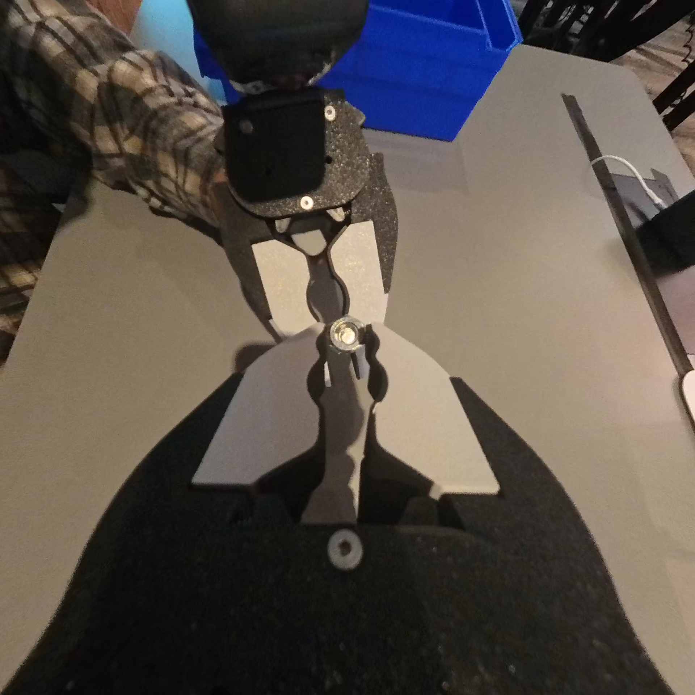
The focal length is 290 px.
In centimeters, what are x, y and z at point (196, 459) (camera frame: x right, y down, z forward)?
(-3.5, 2.6, 6.7)

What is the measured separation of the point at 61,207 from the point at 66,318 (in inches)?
5.64

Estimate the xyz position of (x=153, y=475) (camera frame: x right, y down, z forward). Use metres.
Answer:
(-0.042, 0.028, 0.064)

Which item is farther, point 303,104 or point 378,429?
point 303,104

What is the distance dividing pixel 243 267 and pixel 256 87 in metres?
0.08

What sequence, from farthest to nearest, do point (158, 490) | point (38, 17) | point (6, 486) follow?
point (38, 17) → point (6, 486) → point (158, 490)

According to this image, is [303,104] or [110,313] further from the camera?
[110,313]

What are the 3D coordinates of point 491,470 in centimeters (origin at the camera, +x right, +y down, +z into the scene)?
(3.3, 2.8, 6.7)

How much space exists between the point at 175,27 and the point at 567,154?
0.52 m

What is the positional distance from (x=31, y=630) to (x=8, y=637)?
1.0 centimetres

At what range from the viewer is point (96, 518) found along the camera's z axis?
0.18 metres

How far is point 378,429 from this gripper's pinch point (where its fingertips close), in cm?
7.5

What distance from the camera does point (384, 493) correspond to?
0.21 m

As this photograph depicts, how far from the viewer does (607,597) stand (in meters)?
0.05

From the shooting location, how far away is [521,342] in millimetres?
278

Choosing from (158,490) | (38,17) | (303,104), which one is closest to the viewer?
(158,490)

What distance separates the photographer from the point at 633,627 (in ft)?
0.69

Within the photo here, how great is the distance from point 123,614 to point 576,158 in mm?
569

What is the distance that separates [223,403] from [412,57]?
1.173 ft

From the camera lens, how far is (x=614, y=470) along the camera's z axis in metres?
0.25

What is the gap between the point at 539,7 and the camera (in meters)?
0.83

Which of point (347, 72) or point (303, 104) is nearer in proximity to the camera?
point (303, 104)

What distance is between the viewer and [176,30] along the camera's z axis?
1.134 ft

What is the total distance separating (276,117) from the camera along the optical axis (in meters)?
0.14

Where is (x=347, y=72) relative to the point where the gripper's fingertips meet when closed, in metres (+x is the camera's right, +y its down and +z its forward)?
(0.000, -0.259, 0.141)

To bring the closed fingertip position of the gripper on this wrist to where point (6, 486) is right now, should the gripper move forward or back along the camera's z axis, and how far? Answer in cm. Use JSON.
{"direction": "forward", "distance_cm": 3.5}

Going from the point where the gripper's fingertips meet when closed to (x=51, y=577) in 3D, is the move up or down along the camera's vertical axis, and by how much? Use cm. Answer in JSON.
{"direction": "down", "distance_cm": 14.2}
